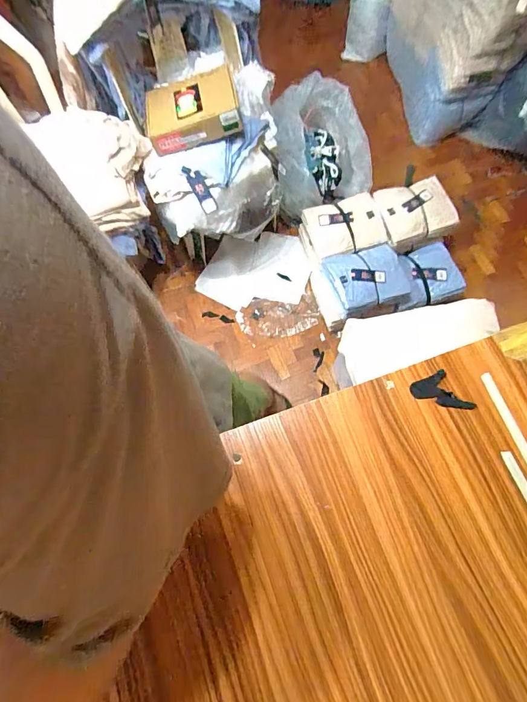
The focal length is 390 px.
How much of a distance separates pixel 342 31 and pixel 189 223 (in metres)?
1.328

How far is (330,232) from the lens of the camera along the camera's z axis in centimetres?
137.1

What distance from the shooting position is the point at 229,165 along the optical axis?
3.832ft

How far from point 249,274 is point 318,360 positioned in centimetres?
43.0

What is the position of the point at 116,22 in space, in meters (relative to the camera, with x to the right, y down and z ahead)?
(-0.372, -0.836, 0.979)

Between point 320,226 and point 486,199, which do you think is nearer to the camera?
point 320,226

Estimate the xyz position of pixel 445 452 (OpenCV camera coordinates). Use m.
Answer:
(0.224, 0.125, 0.474)

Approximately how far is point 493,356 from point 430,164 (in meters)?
1.468

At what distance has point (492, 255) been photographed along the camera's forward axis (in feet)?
4.966

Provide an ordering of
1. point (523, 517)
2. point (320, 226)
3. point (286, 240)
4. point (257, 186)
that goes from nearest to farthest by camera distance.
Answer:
point (523, 517)
point (257, 186)
point (320, 226)
point (286, 240)

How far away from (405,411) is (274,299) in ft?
3.310

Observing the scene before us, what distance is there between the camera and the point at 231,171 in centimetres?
117.7

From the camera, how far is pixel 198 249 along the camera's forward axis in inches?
56.46

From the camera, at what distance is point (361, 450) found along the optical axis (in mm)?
484

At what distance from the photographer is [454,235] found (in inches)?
61.60

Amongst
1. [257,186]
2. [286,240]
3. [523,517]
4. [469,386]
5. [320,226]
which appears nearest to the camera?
[523,517]

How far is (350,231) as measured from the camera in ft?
4.458

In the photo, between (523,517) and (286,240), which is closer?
(523,517)

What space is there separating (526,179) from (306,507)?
1.714m

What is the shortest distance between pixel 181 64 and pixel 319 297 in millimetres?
852

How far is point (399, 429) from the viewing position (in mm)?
488

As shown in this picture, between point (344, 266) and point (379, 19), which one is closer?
point (344, 266)

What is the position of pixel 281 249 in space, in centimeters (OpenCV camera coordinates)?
(7.0, -39.9, 152.0)
